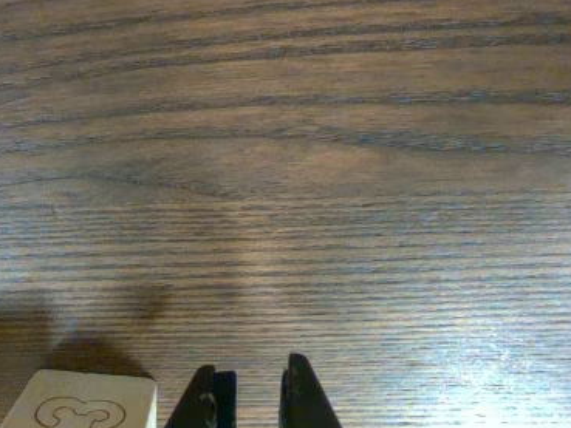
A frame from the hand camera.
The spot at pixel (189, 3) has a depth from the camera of 9.4 cm.
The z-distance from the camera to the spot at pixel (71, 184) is 10.2 cm.
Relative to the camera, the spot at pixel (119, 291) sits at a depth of 11.0 cm.
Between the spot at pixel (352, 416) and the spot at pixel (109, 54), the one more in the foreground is the spot at pixel (109, 54).
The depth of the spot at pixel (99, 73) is 9.7 cm.
